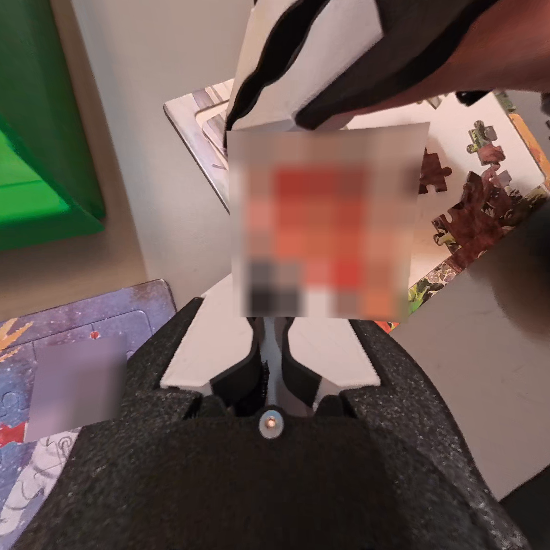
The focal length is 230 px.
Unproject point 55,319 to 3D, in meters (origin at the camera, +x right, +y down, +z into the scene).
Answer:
(-0.117, 0.024, 0.123)

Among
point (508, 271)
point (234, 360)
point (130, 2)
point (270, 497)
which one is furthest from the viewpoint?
point (508, 271)

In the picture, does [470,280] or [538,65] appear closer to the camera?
[538,65]

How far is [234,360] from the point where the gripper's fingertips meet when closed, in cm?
9.3

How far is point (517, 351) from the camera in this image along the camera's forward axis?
0.191 meters

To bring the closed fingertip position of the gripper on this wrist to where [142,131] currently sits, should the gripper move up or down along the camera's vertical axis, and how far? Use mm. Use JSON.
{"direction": "up", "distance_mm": 79}

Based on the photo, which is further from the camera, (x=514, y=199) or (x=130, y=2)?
(x=514, y=199)

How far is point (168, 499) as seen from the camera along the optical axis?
1.62 inches

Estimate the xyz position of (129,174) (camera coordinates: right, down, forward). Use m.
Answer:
(-0.091, -0.063, 0.145)

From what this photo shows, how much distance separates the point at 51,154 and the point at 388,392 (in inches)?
5.30

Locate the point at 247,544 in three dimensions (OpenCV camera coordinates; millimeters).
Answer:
(-4, 43, 37)

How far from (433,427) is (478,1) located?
0.109 m

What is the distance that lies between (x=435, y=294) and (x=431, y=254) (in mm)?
32

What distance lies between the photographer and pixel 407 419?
0.056m

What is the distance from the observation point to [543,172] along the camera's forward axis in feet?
0.740

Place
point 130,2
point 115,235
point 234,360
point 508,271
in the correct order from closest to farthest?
point 234,360 < point 115,235 < point 130,2 < point 508,271

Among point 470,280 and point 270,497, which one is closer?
point 270,497

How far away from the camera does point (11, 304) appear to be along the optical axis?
0.404 feet

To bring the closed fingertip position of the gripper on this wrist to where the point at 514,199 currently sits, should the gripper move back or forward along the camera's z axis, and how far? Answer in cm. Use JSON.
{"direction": "forward", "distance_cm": 6.0}

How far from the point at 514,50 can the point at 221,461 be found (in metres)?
0.158

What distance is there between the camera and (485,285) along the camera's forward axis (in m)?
0.193

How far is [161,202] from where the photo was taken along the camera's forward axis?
0.482 feet

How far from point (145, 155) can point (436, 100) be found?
0.819ft

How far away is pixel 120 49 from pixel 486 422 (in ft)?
1.225

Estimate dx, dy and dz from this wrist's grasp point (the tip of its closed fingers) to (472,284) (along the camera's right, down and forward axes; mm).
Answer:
(162, 22, 37)

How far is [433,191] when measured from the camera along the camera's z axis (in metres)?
0.194

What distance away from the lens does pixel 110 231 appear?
5.45 inches
